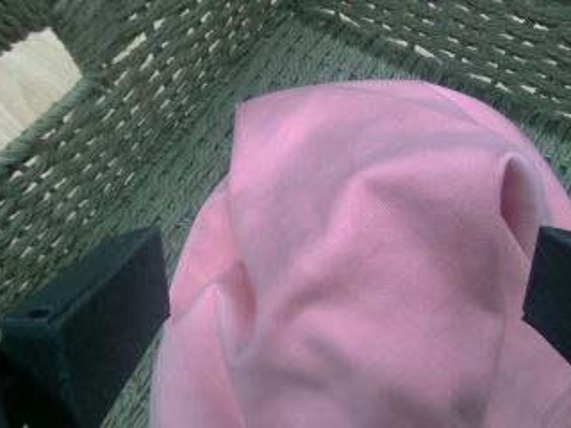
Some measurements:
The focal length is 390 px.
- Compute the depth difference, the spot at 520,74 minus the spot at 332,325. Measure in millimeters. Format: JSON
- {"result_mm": 93}
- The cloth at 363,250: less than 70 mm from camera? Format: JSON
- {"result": false}
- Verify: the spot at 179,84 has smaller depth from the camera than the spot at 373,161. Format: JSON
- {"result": false}
